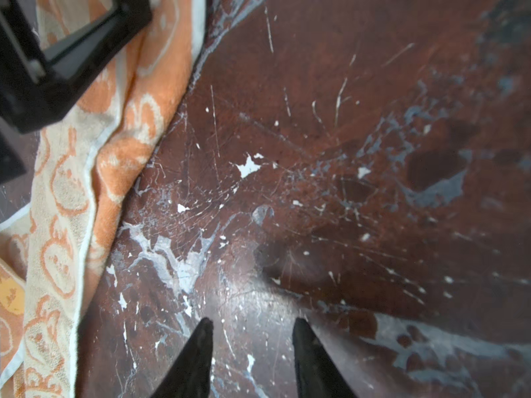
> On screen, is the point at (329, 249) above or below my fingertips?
above
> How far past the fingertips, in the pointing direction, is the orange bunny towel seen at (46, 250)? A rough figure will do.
9 cm
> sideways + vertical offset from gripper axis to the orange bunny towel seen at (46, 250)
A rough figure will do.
left by 17 cm / down by 4 cm
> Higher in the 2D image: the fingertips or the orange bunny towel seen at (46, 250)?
the orange bunny towel seen at (46, 250)
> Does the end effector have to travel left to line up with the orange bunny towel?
yep
